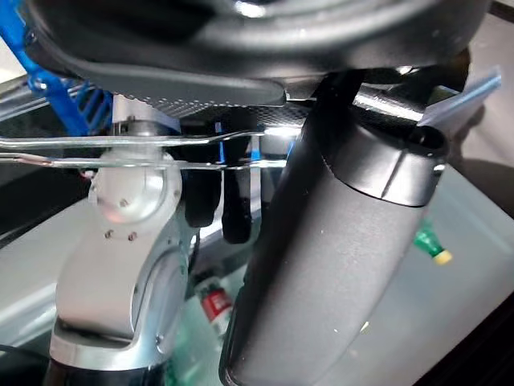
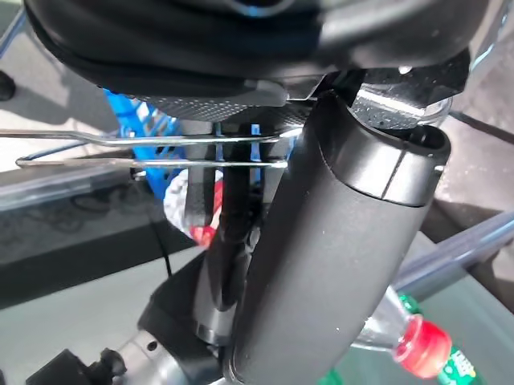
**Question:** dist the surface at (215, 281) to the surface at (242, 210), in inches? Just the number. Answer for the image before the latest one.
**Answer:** 17.8

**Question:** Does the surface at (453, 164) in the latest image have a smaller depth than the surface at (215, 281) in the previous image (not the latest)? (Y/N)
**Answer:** N

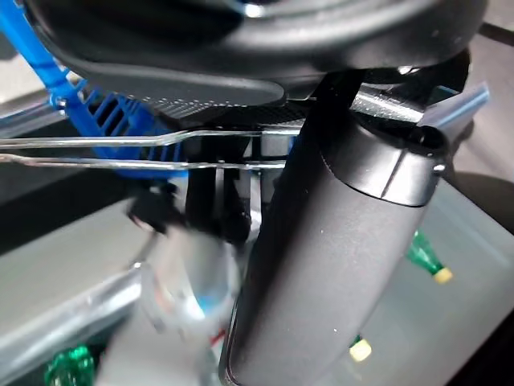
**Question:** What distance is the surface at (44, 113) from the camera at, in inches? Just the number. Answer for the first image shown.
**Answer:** 21.1

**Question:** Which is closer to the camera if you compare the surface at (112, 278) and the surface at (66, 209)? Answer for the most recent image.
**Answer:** surface at (112, 278)

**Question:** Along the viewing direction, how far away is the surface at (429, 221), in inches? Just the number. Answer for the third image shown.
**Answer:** 27.7

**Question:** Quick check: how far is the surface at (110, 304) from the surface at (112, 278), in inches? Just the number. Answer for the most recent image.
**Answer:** 1.3

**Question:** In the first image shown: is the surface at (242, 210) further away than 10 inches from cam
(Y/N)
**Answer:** N

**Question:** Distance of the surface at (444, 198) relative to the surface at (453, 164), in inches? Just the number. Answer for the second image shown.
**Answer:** 4.6

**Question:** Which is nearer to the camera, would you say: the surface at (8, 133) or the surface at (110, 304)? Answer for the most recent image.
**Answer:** surface at (110, 304)

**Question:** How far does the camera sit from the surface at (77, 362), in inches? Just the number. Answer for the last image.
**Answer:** 14.4

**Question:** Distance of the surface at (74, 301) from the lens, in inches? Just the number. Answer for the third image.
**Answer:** 14.0

